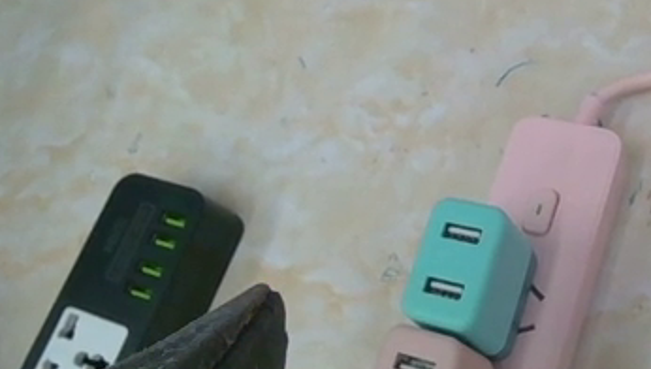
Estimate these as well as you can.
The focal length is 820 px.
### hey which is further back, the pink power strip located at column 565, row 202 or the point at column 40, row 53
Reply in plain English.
For the pink power strip located at column 565, row 202 versus the point at column 40, row 53, the deeper object is the point at column 40, row 53.

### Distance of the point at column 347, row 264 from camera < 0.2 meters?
No

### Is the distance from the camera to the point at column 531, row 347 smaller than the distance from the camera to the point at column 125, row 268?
Yes

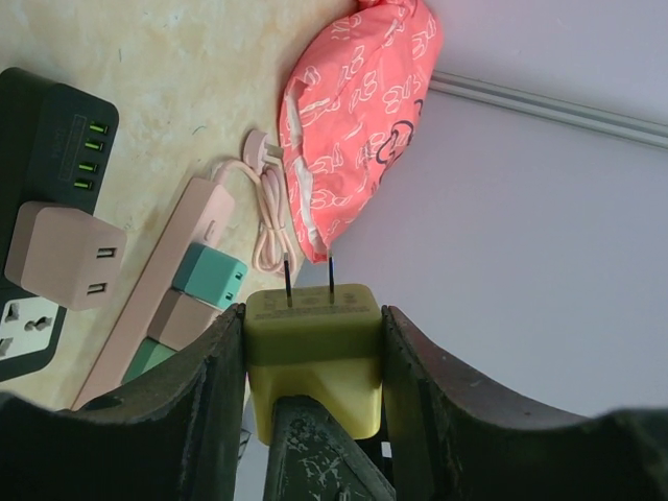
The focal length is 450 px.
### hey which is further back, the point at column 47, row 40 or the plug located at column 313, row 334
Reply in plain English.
For the point at column 47, row 40 versus the plug located at column 313, row 334, the deeper object is the point at column 47, row 40.

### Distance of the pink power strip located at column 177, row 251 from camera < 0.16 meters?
No

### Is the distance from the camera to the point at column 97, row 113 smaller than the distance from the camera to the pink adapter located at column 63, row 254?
No

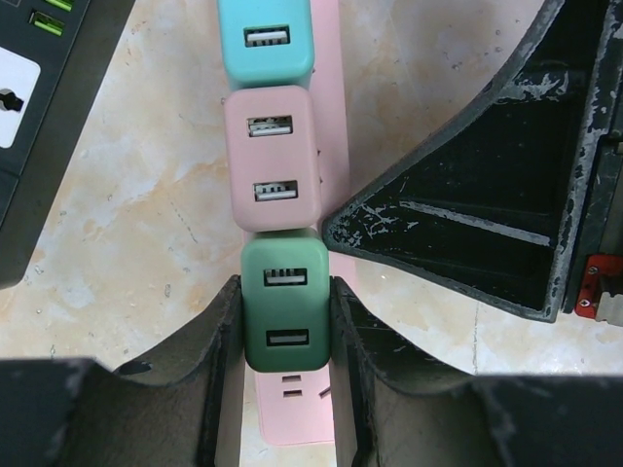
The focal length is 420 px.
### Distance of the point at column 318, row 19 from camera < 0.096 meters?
No

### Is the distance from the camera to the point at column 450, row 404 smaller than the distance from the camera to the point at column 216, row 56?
Yes

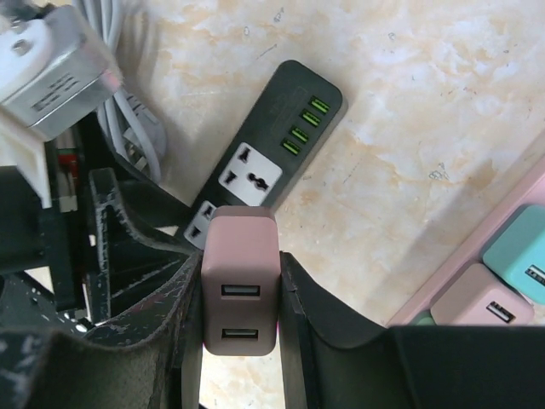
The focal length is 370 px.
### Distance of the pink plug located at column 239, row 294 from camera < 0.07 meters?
No

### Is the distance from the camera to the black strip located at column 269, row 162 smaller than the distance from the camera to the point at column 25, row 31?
No

